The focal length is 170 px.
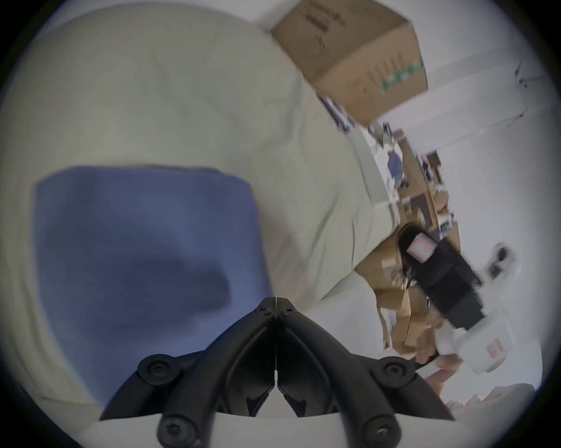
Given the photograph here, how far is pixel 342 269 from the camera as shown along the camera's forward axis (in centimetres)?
30.2

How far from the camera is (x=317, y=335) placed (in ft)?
0.212

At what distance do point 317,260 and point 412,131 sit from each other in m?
2.773

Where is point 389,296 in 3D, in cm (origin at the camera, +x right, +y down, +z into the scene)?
(73.9, 48.8, 94.9)

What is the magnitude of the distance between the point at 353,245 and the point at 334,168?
0.600 ft

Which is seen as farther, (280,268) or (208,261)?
(280,268)

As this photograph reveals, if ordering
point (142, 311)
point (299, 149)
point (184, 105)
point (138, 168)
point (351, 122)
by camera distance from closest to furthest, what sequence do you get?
1. point (142, 311)
2. point (138, 168)
3. point (184, 105)
4. point (299, 149)
5. point (351, 122)

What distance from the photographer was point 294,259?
0.231 meters

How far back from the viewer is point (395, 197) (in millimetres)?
566

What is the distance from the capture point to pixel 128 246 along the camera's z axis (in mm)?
105

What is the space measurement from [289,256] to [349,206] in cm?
23.3

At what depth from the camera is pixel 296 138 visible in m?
0.309

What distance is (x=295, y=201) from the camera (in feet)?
0.854

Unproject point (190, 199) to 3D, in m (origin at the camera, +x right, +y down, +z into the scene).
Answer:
(-0.086, -0.023, 0.150)

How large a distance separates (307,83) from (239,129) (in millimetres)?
482

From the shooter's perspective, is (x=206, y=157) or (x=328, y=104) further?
(x=328, y=104)

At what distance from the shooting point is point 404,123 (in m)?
1.725

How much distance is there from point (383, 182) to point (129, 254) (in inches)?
24.07

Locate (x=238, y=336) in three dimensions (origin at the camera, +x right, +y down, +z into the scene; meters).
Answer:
(-0.019, 0.050, 0.065)

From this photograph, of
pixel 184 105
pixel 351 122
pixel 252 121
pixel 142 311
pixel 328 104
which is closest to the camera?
pixel 142 311

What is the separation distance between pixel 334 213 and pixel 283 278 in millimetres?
179

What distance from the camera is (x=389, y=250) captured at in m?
0.981
